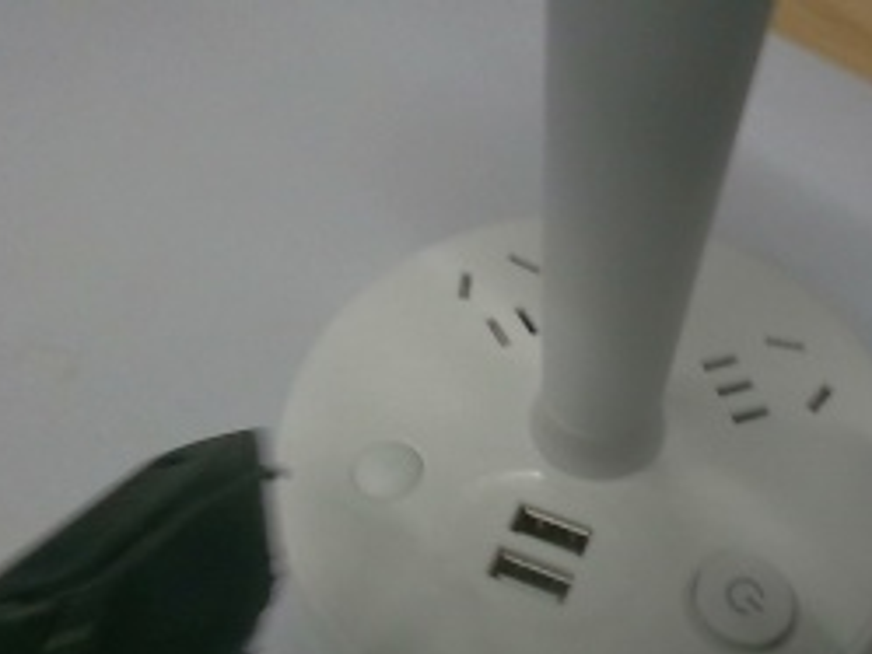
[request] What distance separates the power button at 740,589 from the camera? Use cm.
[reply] In camera coordinates, the power button at 740,589 has a depth of 12.0 cm.
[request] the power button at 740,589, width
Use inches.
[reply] The width across the power button at 740,589 works out to 0.6 in.
